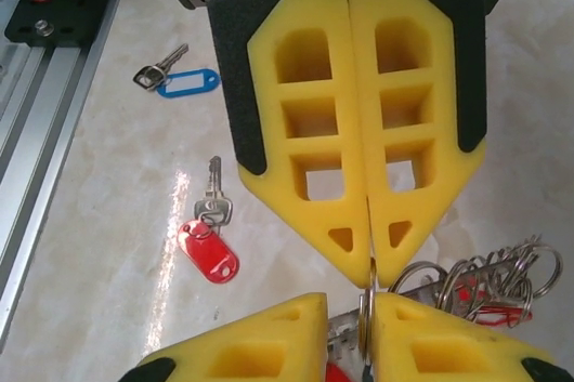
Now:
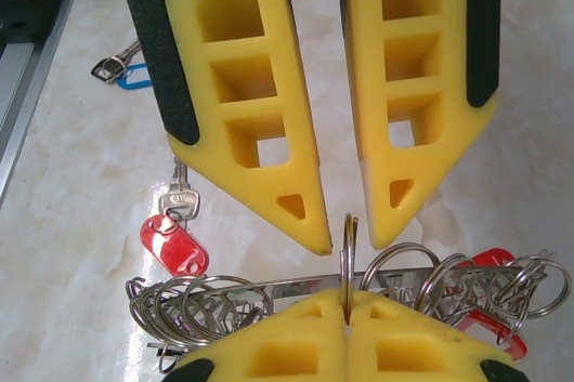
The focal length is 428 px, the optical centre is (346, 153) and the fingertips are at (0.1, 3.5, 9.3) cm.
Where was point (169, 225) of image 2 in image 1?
[204, 230]
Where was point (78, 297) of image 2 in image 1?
[120, 291]
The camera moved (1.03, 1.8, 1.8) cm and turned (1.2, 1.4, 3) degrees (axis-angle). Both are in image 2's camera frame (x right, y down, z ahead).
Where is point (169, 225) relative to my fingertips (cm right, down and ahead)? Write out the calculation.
Match in image 1: (204, 230)
Lens distortion: small
With the camera's turn undone = (204, 230) rotated by (-1.2, -1.4, -3) degrees = (196, 248)
Parallax in x = 196 − 169 = 27 px
Pixels from centre = 196 − 346 = -150 px
Depth = (focal length × move right − pixels from centre × move ahead) ÷ parallax = (428 × 1.03 − (-150) × 1.8) ÷ 27 = (440.84 − (-270)) ÷ 27 = 710.84 ÷ 27 = 26.3 cm
Right of the camera = (x − centre x) × depth ÷ focal length = (169 − 346) × 26.3 ÷ 428 = -10.9 cm
Down from the camera = (y − centre y) × depth ÷ focal length = (225 − 153) × 26.3 ÷ 428 = 4.4 cm
Offset = (right, down, depth) − fingertips = (-10.9, 4.4, 26.3) − (0.1, 3.5, 9.3) = (-11.0, 0.9, 17.0) cm
Between the fingers? no
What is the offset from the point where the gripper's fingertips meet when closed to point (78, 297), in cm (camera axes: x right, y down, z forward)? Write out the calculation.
Match in image 1: (120, 291)
Lens distortion: small
With the camera's turn undone = (120, 291) rotated by (-1.2, -1.4, -3) degrees = (113, 315)
Parallax in x = 113 − 78 = 35 px
Pixels from centre = 113 − 346 = -233 px
Depth = (focal length × move right − pixels from centre × move ahead) ÷ parallax = (428 × 1.03 − (-233) × 1.8) ÷ 35 = (440.84 − (-419.4)) ÷ 35 = 860.24 ÷ 35 = 24.6 cm
Right of the camera ≈ -15.7 cm
Down from the camera ≈ 8.4 cm
Offset = (right, down, depth) − fingertips = (-15.7, 8.4, 24.6) − (0.1, 3.5, 9.3) = (-15.8, 4.9, 15.3) cm
Between the fingers? no
